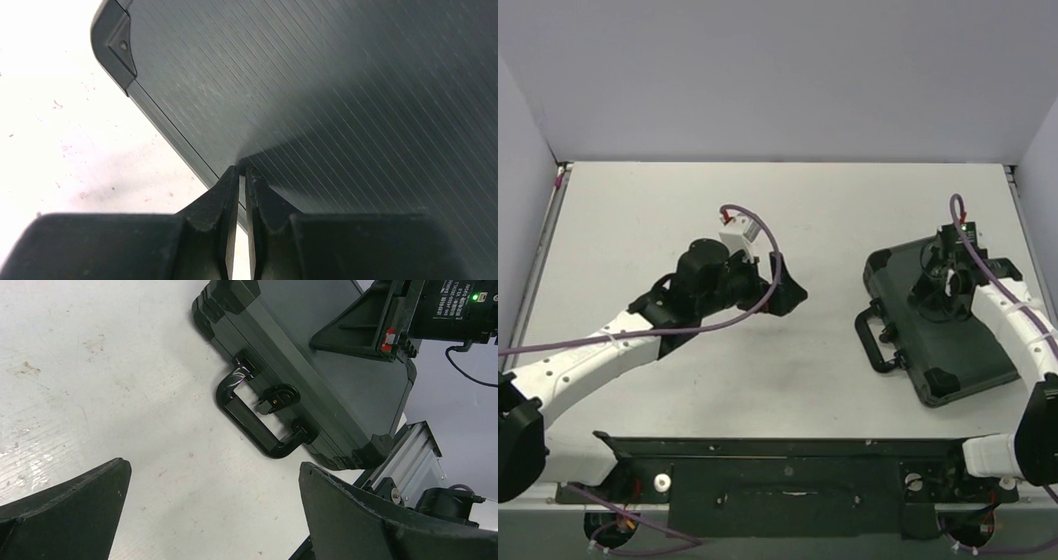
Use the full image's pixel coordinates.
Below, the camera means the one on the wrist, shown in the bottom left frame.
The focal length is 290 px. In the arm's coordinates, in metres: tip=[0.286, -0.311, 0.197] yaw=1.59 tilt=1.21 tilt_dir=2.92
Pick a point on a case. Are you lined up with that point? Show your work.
Case: pixel (302, 370)
Where the gripper would land if it went straight down: (125, 486)
Offset right in the image ≈ 0.166 m
Offset up in the image ≈ 0.136 m
Image right, in the arm's axes = (cos(yaw), sin(yaw)) = (cos(1.59), sin(1.59)) = (-0.019, 1.000)
Image up, in the arm's axes = (-sin(yaw), cos(yaw)) = (-1.000, -0.019)
Move = offset right * image right + offset up * image up = 0.166 * (-0.019, 1.000) + 0.136 * (-1.000, -0.019) = (-0.139, 0.163) m
Goal = tip + move = (0.286, -0.311) + (-0.139, 0.163) = (0.147, -0.148) m
Length of the move = sqrt((-0.139)^2 + 0.163^2) = 0.214 m
Lined up (within 0.02 m)? 0.214 >= 0.02, so no
